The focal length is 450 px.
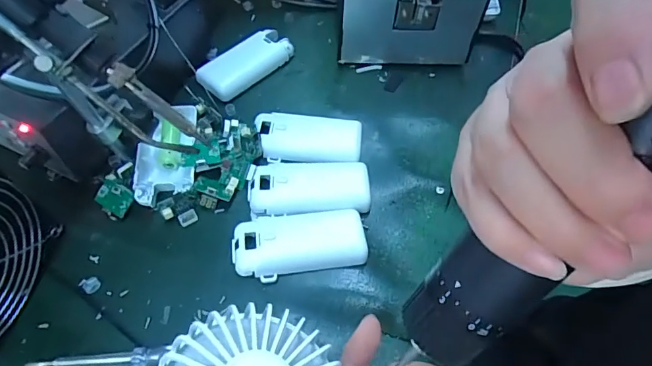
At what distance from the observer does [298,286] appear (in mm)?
311

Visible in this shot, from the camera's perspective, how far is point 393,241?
1.109ft

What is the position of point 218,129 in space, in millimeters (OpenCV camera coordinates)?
(-92, -46, 382)

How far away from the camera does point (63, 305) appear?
30.7cm

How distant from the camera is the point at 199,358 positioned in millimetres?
187

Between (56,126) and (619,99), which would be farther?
(56,126)

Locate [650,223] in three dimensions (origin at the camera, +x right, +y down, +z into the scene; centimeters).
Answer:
(8.5, 1.1, 11.7)

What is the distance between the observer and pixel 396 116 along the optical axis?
1.333 feet

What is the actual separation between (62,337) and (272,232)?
0.501 ft

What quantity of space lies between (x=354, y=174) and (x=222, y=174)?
0.346 ft

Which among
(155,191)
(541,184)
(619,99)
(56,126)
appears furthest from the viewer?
(155,191)

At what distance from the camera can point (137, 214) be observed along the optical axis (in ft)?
1.11

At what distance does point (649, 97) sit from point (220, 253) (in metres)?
0.28

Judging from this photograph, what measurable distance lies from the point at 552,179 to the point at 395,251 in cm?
21.6

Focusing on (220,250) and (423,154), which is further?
(423,154)

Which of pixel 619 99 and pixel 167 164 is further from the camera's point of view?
pixel 167 164

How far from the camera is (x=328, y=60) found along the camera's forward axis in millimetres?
443

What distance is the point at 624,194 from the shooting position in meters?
0.11

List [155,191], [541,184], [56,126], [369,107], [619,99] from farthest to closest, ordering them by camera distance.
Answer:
[369,107]
[155,191]
[56,126]
[541,184]
[619,99]

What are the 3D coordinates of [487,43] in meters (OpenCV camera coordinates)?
(0.164, -0.142, 0.453)

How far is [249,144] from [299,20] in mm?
178

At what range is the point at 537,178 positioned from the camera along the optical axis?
0.415ft

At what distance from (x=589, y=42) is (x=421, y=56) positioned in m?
0.33
